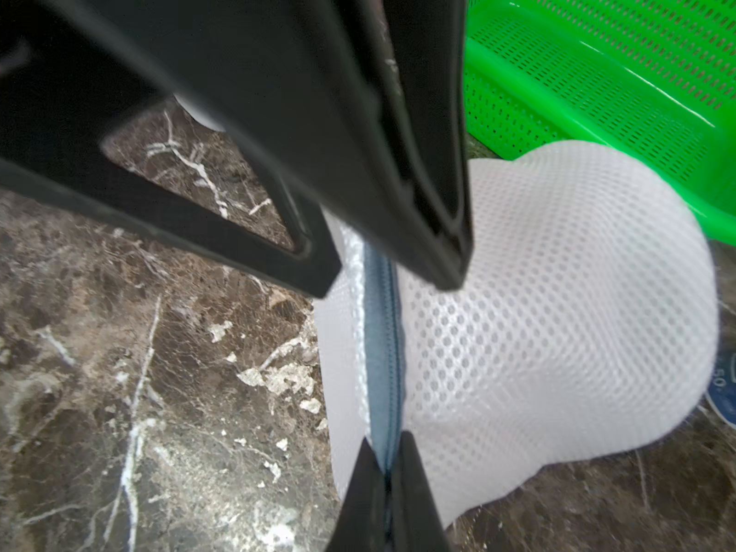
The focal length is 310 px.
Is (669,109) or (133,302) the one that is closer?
(133,302)

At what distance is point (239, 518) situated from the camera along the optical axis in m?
0.21

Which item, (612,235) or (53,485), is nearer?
(612,235)

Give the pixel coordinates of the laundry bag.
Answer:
(540,311)

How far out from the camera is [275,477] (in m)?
0.22

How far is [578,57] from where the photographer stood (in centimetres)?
35.3

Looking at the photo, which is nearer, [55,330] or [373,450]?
[373,450]

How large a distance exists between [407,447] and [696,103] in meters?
0.46

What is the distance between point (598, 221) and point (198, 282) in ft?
0.92

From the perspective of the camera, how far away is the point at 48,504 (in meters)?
0.22

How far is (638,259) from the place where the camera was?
0.379 ft

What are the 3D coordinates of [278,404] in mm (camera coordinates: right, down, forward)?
(-67, 90, 235)

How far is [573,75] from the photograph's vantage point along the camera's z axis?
34.1 cm

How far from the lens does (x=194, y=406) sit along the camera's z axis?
0.776 feet

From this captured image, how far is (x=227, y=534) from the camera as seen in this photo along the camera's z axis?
8.19 inches

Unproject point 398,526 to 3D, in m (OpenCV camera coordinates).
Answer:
(0.007, 0.050, 0.066)

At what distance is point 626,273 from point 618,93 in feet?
1.11

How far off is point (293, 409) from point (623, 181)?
0.23 m
